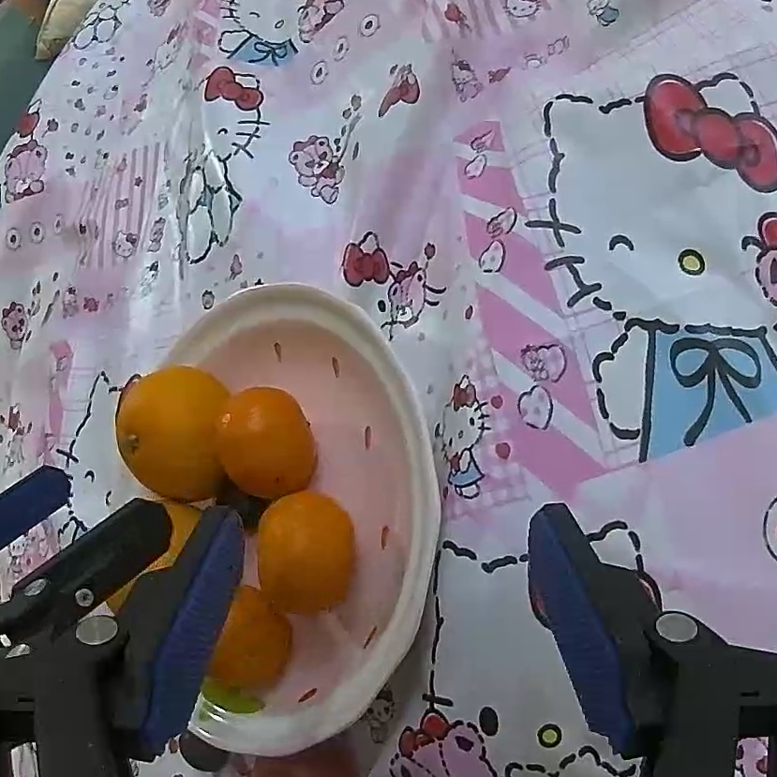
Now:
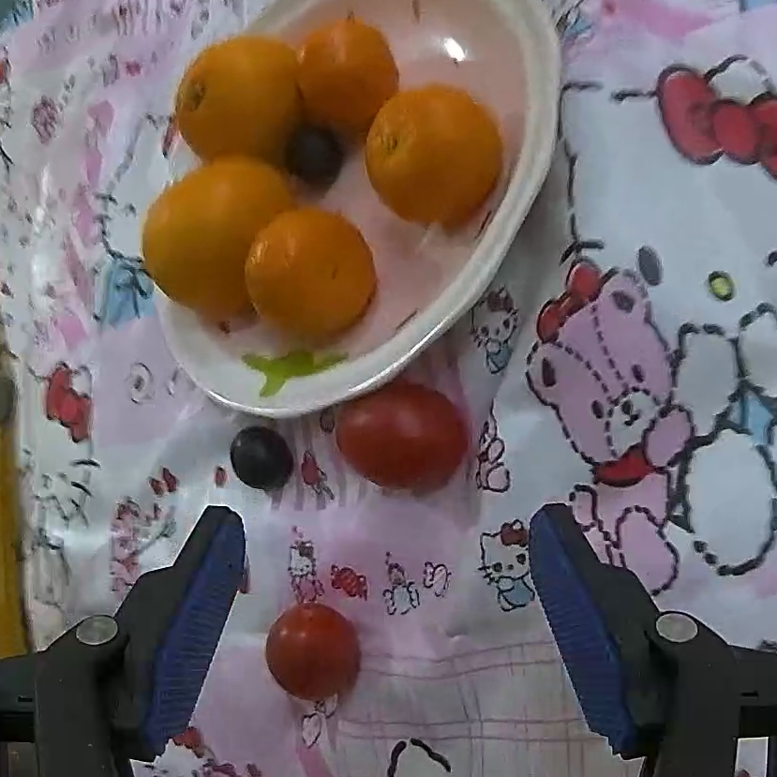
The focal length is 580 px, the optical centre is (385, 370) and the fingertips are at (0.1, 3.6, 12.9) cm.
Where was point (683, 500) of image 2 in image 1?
out of view
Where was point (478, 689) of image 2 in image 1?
out of view
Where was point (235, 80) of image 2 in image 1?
[167, 430]
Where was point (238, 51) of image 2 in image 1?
[171, 385]
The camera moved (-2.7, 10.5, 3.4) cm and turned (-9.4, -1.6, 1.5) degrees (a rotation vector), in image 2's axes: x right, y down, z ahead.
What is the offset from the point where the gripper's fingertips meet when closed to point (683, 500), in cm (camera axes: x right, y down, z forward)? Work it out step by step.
In image 1: out of view, so can't triangulate
Estimated depth ≈ 12.6 cm
Right of the camera ≈ 7.3 cm
Down from the camera ≈ 3.2 cm
Offset = (right, down, depth) − fingertips = (7.3, 3.2, 12.6) − (0.1, 3.6, 12.9) = (7.2, -0.4, -0.3) cm
Between the fingers? no
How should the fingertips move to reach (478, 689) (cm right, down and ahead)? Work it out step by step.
In image 1: out of view, so can't triangulate
Estimated depth ≈ 14.5 cm
Right of the camera ≈ 2.6 cm
Down from the camera ≈ 9.0 cm
Offset = (right, down, depth) − fingertips = (2.6, 9.0, 14.5) − (0.1, 3.6, 12.9) = (2.5, 5.4, 1.6) cm
Between the fingers? no
